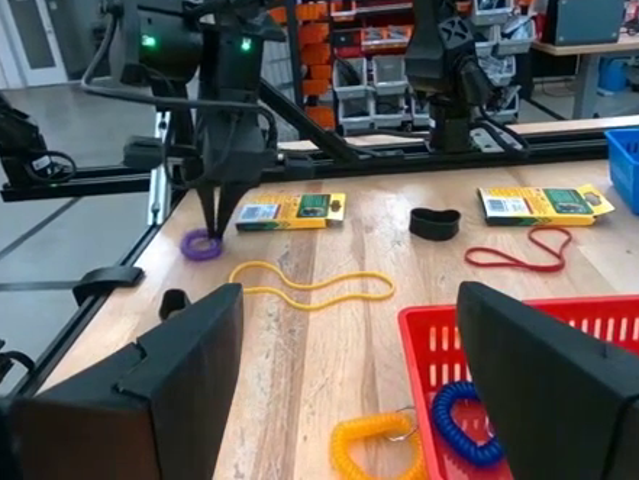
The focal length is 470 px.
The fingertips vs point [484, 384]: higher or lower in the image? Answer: higher
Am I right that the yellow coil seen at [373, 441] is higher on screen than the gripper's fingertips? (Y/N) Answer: N
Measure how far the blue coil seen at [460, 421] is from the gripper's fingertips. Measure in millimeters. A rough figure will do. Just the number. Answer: 193
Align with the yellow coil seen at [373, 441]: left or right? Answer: right
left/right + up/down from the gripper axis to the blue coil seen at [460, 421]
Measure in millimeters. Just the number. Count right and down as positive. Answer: (76, 140)
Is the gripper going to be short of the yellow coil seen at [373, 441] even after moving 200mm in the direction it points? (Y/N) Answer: N
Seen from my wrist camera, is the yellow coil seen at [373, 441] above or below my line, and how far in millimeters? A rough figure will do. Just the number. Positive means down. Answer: 150
